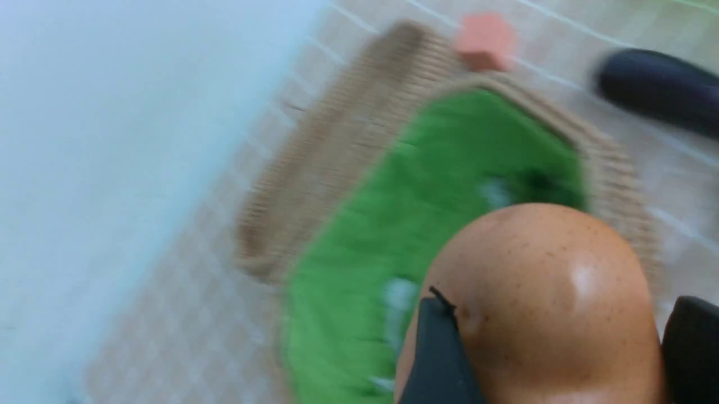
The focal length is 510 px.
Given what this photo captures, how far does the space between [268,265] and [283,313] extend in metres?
0.094

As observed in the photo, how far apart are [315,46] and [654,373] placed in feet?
1.933

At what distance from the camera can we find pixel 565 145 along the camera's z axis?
267 mm

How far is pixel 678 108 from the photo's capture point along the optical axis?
32.6 cm

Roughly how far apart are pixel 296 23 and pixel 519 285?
555 millimetres

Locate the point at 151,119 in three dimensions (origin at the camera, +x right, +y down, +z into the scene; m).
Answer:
(-0.233, -0.098, 0.562)

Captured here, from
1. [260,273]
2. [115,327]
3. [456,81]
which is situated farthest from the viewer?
[115,327]

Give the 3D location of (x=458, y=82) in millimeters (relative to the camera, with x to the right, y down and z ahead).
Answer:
(57, -76, 306)

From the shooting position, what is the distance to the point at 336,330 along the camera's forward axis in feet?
1.223

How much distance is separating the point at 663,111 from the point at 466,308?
0.296m

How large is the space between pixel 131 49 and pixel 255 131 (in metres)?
0.178

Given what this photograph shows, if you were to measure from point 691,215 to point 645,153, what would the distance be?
5.4 centimetres

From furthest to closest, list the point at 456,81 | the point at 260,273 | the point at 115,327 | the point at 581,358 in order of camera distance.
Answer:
the point at 115,327 > the point at 260,273 > the point at 456,81 > the point at 581,358

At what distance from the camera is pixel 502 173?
0.333m

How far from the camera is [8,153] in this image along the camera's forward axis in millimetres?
498

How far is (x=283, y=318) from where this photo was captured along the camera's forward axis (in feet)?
1.150

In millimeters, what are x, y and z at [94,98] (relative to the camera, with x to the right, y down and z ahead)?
(-271, -111, 515)

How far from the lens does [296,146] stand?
1.684ft

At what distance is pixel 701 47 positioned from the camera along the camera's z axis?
1.108 ft

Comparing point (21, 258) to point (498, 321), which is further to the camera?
point (21, 258)

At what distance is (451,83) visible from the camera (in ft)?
1.016

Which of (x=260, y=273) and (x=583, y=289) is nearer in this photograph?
(x=583, y=289)

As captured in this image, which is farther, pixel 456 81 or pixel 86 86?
pixel 86 86
